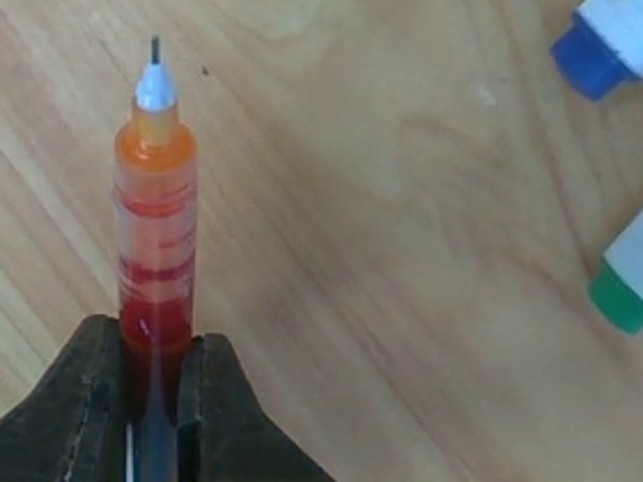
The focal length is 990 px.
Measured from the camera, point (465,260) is 159 mm away.
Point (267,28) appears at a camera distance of 142 mm.
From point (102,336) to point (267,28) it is 50 mm.
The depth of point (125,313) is 128 mm.
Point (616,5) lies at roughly 131 mm from the camera.
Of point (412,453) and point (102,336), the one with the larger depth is point (412,453).
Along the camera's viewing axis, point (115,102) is 148 mm out.
